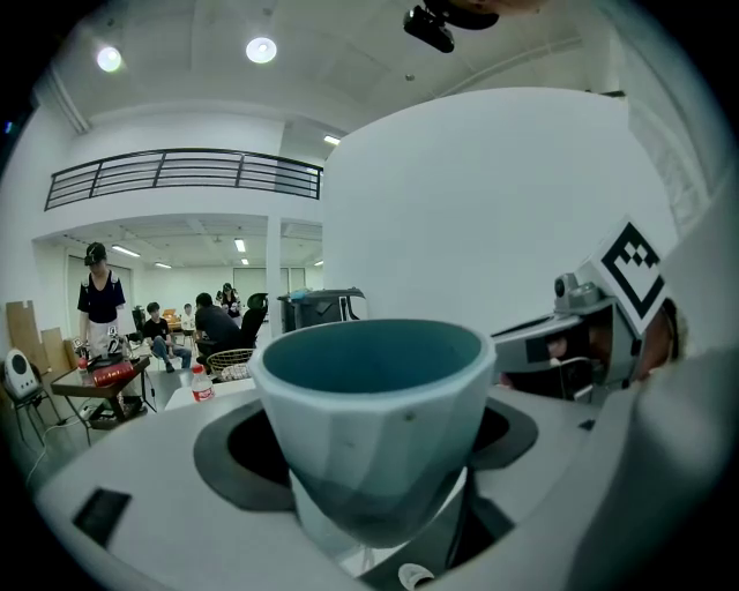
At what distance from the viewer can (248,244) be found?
158.21 inches

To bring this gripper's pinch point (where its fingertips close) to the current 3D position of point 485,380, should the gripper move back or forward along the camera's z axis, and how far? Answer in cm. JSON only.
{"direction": "back", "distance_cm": 3.1}

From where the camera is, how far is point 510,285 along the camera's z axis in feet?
2.976

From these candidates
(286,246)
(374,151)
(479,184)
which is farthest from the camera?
(286,246)

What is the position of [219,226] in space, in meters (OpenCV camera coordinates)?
(-3.003, -1.387, 2.703)

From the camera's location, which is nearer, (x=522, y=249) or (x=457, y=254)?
(x=522, y=249)

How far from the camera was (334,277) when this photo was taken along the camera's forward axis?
2.658 meters

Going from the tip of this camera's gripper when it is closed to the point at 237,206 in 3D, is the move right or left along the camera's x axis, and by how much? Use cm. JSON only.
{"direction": "left", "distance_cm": 212.3}

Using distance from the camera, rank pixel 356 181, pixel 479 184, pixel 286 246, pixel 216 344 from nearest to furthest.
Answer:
pixel 479 184, pixel 216 344, pixel 356 181, pixel 286 246

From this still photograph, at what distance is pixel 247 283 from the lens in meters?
5.594

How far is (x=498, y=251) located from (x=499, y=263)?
83 millimetres

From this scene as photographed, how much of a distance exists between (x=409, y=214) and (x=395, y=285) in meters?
0.681

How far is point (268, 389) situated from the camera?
0.072m

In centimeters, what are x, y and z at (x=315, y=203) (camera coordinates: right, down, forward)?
(-101.8, -171.9, 293.6)

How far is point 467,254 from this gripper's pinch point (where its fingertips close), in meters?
1.254

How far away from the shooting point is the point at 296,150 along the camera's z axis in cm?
384.4

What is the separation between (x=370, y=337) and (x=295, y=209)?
10.851 feet

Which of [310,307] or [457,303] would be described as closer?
[457,303]

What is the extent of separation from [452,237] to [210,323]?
235.6cm

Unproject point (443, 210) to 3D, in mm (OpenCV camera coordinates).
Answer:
(567, -666, 1217)

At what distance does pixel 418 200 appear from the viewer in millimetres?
1387

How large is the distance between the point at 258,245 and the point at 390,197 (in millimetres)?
4191

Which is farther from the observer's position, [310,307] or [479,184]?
[310,307]

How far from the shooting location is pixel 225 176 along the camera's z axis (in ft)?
6.865

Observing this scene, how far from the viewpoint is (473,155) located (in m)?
0.970

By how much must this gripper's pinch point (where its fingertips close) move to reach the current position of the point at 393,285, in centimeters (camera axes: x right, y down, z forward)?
(21.1, -15.7, 158.1)

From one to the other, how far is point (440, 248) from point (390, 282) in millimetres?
602
